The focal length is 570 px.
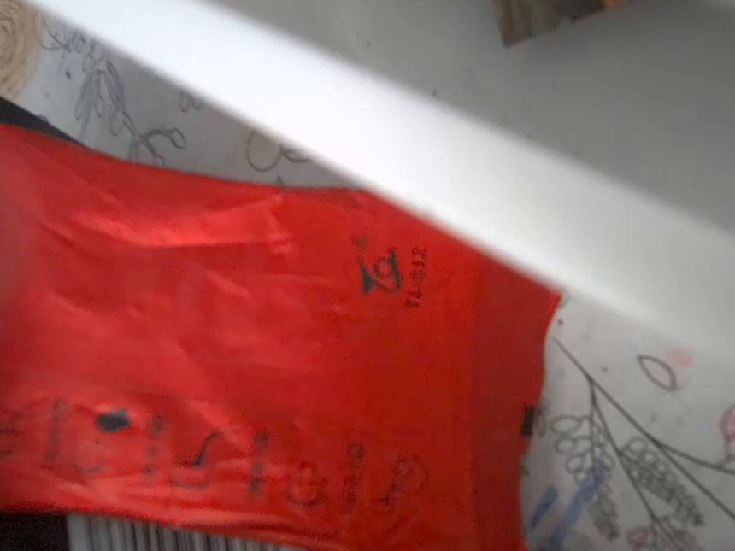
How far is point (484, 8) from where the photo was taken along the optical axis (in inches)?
3.91

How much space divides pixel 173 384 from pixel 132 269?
0.018 meters

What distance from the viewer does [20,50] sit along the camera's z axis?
0.167m

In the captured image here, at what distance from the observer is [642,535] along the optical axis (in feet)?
0.270

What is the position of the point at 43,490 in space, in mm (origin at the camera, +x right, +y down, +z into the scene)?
(-48, 31, 93)

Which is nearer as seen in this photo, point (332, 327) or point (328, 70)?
point (328, 70)

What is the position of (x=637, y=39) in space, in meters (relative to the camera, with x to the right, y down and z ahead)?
(0.042, -0.034, 0.086)

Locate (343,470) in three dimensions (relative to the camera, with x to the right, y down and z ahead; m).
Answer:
(-0.003, 0.026, 0.082)

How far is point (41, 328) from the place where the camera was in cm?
9.4

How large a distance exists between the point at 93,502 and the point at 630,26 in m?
0.106

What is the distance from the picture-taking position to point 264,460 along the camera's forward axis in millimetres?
84

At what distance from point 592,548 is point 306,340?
0.179 ft

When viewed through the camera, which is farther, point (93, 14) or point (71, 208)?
point (71, 208)

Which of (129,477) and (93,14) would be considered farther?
(129,477)

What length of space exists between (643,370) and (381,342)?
1.63 inches

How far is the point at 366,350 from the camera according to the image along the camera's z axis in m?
0.084

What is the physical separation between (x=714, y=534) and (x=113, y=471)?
0.090m

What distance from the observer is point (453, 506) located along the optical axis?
0.262 feet

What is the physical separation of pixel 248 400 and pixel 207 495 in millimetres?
14

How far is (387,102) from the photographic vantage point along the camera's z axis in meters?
0.035

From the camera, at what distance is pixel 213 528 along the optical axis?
85 mm
